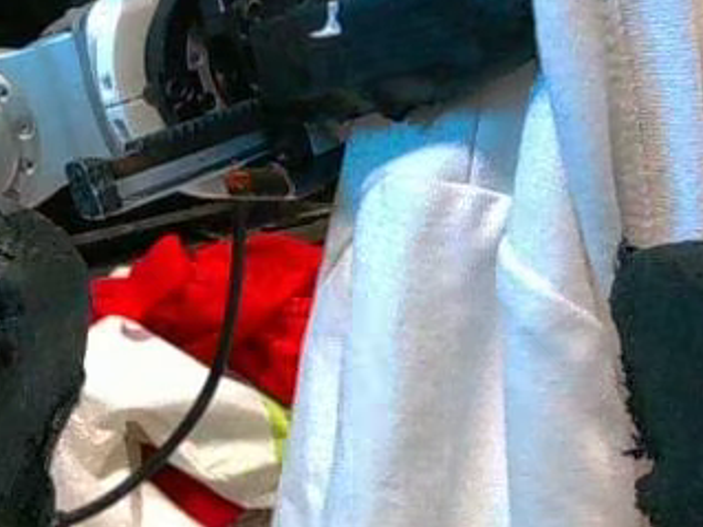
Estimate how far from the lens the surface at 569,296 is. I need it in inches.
Estimated at 5.5 inches.
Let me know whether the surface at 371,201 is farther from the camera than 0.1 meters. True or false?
true
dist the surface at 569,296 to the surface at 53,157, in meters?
0.183 meters
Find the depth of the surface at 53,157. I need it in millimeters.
The depth is 267 millimeters.
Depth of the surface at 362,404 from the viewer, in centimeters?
Somewhere near 16.4 centimeters.
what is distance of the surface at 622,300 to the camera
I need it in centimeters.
Roughly 9.9 centimeters.
